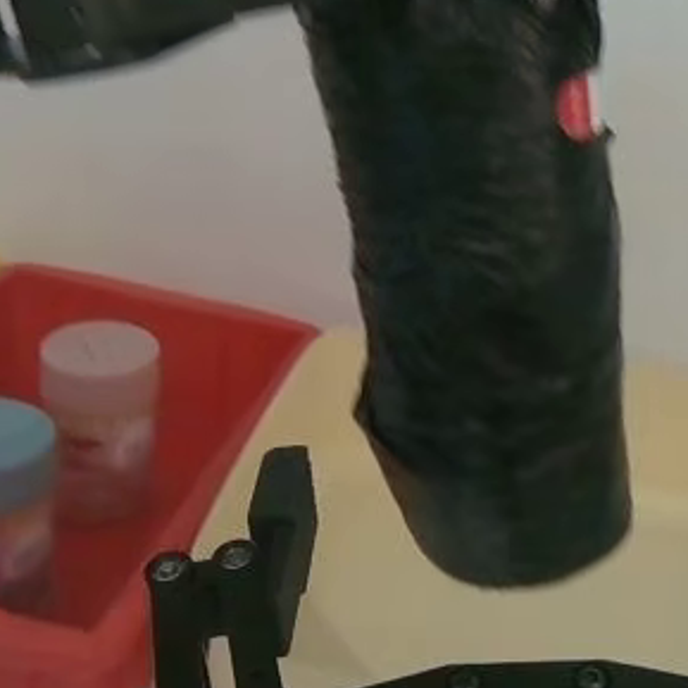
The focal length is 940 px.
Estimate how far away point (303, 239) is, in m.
0.528
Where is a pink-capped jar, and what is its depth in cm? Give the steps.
Position in the image: (101, 365)
Edge pixels: (101, 322), (101, 522)
Apparent size = 522 - 322 = 200 px
Physical size ≈ 8.9 cm
Depth = focal length * physical size / apparent size = 940 * 8.9 / 200 = 41.8 cm
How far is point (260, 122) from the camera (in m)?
0.505
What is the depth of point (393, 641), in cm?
37.8
